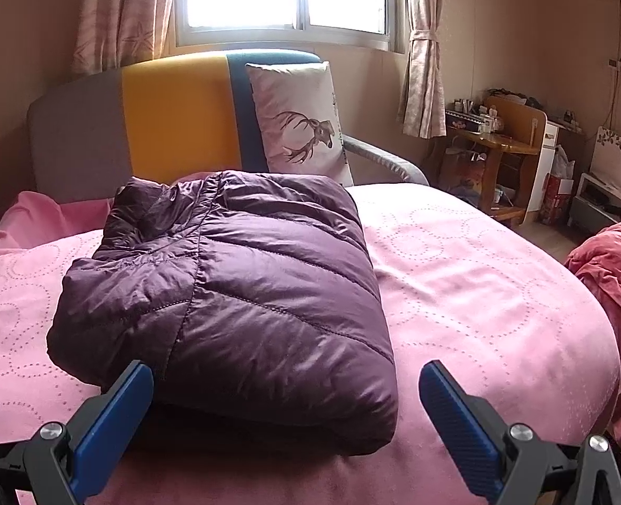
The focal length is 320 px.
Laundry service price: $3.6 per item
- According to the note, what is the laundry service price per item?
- The laundry service price is $3.6 per item.
- depth check: the headboard @ [174, 117] vs the pink bedspread @ [469, 280], which is farther
Tell me briefly.
- My answer is the headboard.
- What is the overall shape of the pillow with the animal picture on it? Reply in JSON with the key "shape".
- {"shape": "rectangular"}
- The surface at [556, 340] is how far from the camera, in cm? Round it. Tell me briefly.
- Estimated at 29 cm.
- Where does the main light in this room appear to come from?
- The main light appears to be bright daylight coming through the window at the back.
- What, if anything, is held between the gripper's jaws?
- Nothing; the jaws are open
